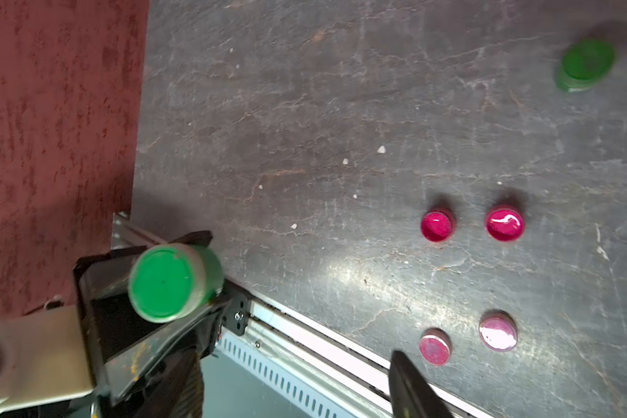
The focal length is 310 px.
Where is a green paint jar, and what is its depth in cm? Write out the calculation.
Pixel: (177, 278)
Edge pixels: (163, 244), (185, 315)
Apparent span = √((185 - 163)² + (315 - 244)²) = 74 px
True span ≈ 3.2 cm
Depth = focal length · true span / apparent span = 310 · 3.2 / 74 = 13.4 cm
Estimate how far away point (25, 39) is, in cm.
50.9
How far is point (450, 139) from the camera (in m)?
0.337
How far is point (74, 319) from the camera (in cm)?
20.0
